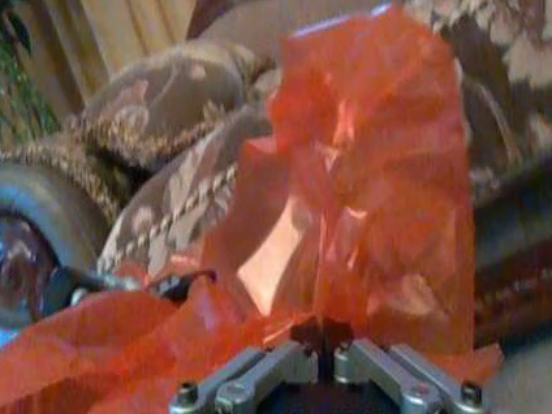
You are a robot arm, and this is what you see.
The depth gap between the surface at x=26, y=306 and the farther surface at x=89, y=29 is 56.5 inches.
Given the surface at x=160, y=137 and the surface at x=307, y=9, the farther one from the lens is the surface at x=307, y=9.
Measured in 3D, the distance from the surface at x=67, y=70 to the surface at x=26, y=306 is 69.7 inches.
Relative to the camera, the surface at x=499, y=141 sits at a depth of 19.7 inches.
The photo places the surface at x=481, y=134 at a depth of 19.9 inches.
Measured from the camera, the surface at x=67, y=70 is 89.9 inches away.
